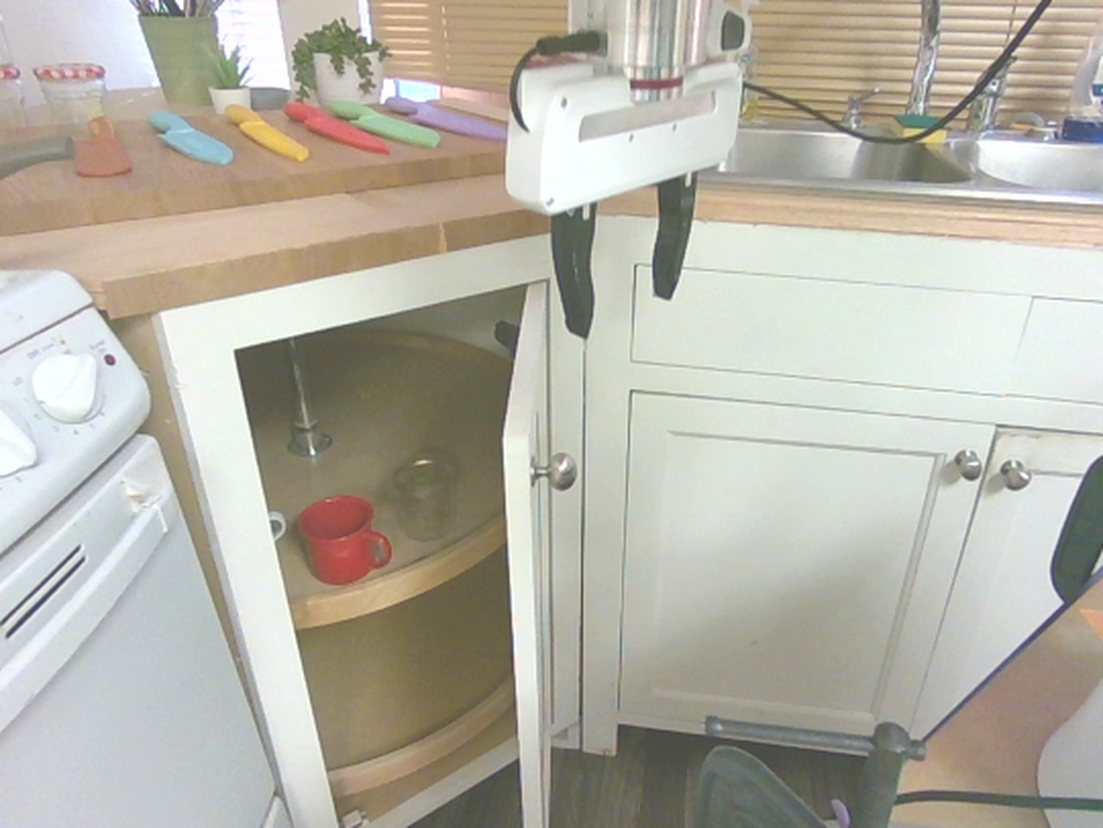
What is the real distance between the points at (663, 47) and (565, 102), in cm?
6.8
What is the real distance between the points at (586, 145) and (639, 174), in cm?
5.6
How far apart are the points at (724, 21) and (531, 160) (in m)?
0.159
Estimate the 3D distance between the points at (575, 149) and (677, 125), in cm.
9.6
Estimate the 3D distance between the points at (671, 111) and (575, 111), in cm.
9.3
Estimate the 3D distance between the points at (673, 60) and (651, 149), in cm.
6.4
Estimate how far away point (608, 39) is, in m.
0.455
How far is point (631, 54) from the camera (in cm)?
45.5
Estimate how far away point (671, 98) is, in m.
0.513
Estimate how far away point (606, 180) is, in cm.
49.1
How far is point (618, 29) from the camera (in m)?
0.450
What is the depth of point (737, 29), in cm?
51.0
